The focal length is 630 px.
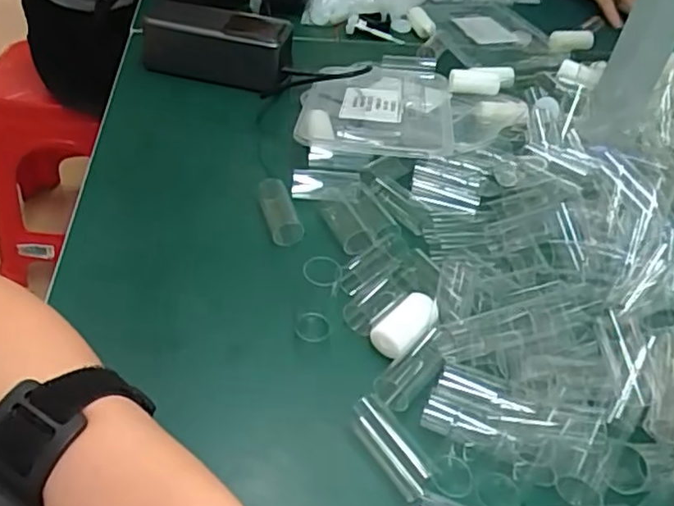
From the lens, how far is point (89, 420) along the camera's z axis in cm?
23.8

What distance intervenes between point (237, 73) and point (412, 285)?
27.5 cm

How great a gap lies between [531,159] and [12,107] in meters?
0.936

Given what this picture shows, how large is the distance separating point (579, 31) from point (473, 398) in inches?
20.28

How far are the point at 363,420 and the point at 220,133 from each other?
0.282 meters

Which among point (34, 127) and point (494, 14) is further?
point (34, 127)

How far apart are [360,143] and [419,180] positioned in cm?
5.2

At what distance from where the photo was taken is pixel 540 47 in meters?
0.711

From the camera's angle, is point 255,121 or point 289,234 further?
point 255,121

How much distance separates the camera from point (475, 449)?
32.9 cm

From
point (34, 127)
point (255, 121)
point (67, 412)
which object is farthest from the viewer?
point (34, 127)

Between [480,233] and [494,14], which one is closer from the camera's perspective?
[480,233]

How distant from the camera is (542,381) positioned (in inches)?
13.38

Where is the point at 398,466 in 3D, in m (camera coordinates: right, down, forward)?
(0.029, 0.102, 0.314)

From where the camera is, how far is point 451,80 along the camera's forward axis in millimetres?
560

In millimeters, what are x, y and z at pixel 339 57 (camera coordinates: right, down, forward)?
(2, -207, 660)

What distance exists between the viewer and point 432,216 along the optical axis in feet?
1.488

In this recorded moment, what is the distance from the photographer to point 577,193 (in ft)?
1.539

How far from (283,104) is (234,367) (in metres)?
0.268

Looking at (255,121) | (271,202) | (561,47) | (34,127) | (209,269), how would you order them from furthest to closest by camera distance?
(34,127), (561,47), (255,121), (271,202), (209,269)

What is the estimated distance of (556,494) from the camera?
319mm

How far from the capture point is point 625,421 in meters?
0.340

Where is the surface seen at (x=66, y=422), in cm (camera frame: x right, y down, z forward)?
(-10.3, 6.4, 23.5)
